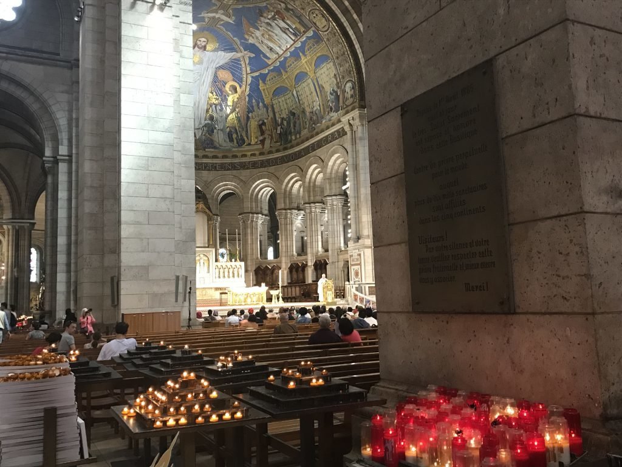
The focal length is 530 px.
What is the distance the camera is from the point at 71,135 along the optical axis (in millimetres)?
18750

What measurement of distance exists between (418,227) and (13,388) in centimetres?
227

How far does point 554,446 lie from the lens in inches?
79.2

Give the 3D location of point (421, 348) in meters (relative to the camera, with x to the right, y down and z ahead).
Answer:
(0.66, 0.69, 3.16)

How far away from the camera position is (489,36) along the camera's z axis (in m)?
2.76

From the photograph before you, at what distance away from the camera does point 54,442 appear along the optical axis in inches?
97.1

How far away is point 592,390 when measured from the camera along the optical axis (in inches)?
87.5

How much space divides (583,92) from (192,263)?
34.1 ft

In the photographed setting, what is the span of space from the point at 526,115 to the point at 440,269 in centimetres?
92

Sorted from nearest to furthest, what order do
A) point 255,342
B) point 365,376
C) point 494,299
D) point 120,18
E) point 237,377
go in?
point 494,299 < point 237,377 < point 365,376 < point 255,342 < point 120,18

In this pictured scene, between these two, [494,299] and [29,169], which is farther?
[29,169]

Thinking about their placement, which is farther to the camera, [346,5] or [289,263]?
[289,263]

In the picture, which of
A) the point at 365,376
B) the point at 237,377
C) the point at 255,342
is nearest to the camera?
the point at 237,377

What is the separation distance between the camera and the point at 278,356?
5543mm

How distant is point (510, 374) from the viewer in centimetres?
259

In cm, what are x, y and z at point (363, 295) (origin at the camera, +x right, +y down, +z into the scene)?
(220, 258, 2228)

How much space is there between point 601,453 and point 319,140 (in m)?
26.7

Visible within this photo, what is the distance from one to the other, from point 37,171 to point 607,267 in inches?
1347

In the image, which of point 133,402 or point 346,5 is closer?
point 133,402

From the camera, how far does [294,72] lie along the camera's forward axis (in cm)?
2783

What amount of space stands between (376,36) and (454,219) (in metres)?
1.49

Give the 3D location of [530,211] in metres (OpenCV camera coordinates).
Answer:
(1.04, -0.10, 2.51)

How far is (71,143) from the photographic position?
18859mm
